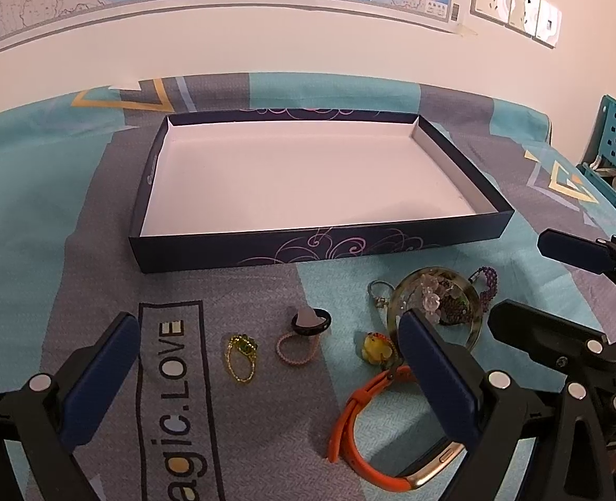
pixel [87, 170] depth (from camera) = 26.0 centimeters.
camera range to pixel [295, 190] = 26.8 centimeters.
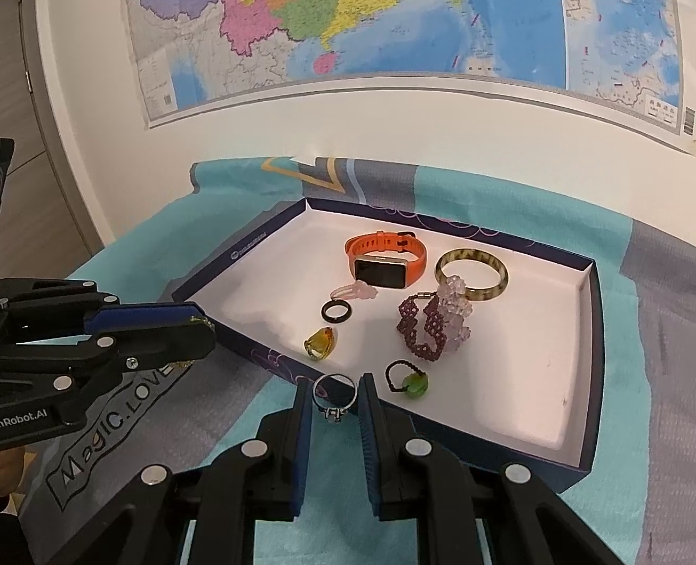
pixel [251, 59] depth (from camera) = 38.4 centimeters.
camera range to pixel [515, 370] = 18.4 centimeters.
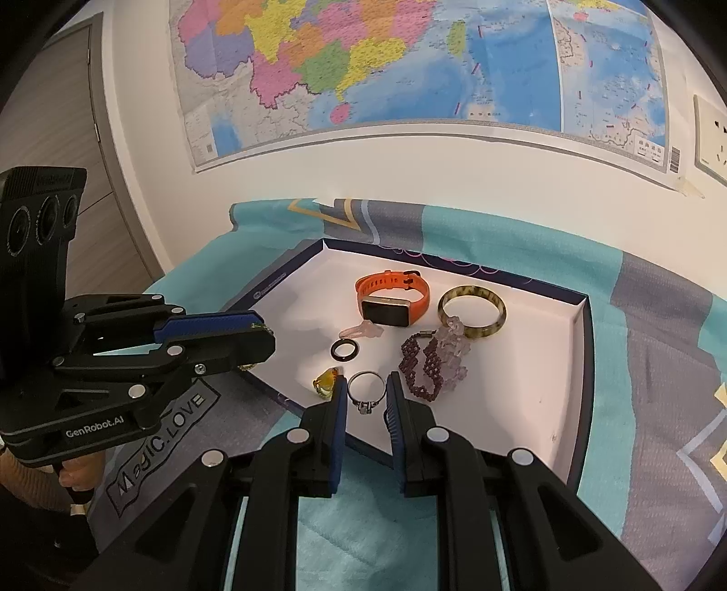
pixel [133, 323] depth (from camera) = 11.2 centimeters.
camera range to pixel [250, 295] = 26.4 centimeters.
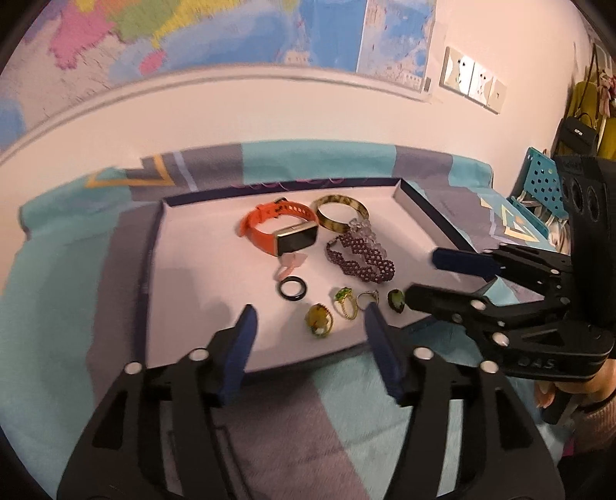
pixel [223, 312] depth (from camera) = 16.2 centimeters.
camera range to pixel [246, 189] = 23.9 centimeters.
